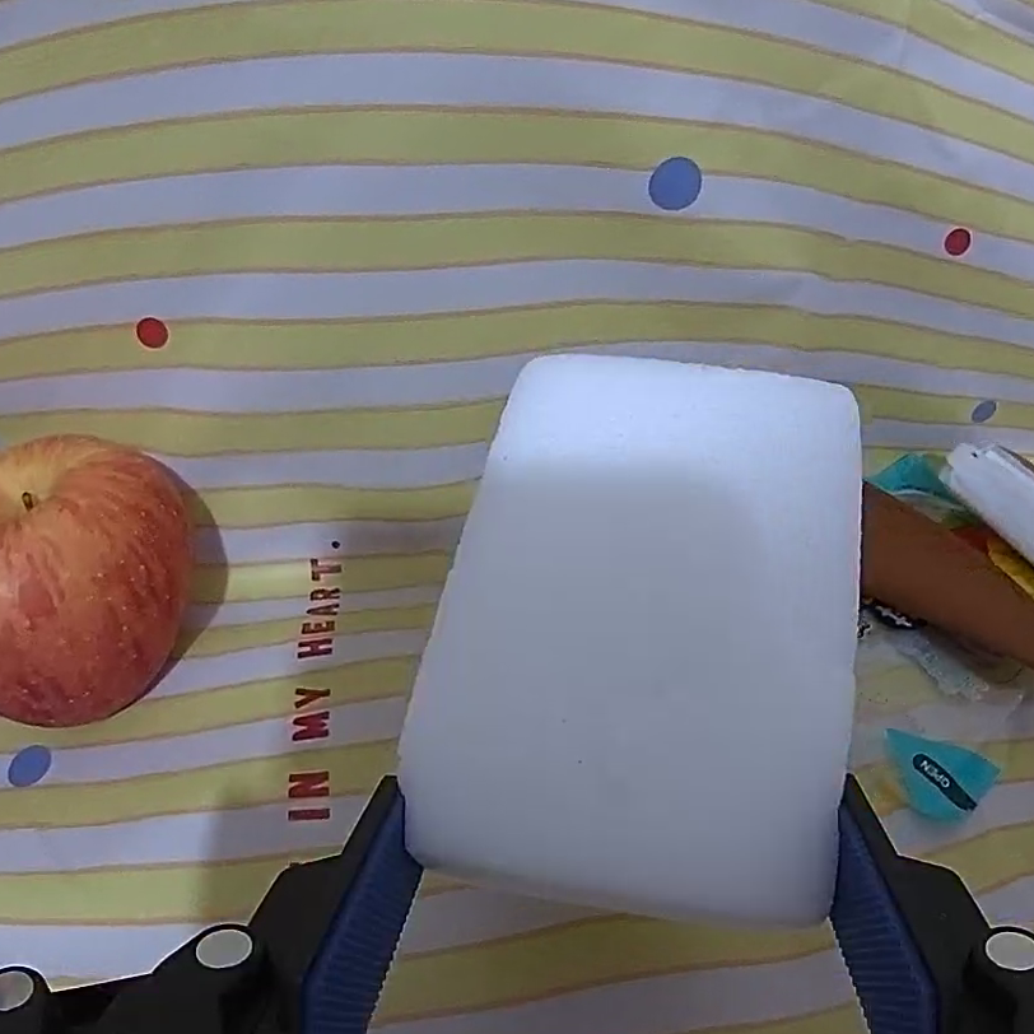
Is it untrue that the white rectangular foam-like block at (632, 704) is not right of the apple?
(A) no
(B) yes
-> B
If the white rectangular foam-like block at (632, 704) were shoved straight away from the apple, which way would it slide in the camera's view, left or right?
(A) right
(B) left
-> A
